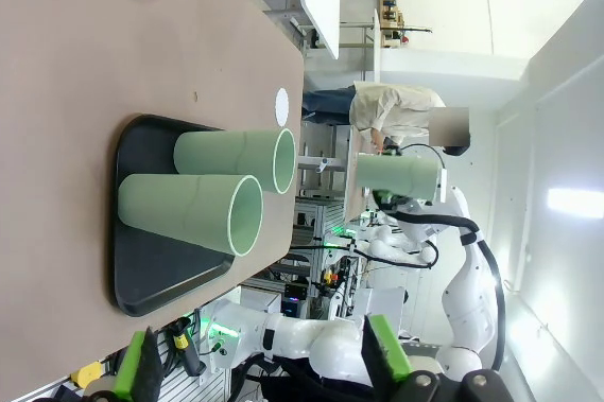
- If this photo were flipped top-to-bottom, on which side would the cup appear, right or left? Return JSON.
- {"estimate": "left"}
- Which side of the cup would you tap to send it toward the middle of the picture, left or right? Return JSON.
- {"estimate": "left"}
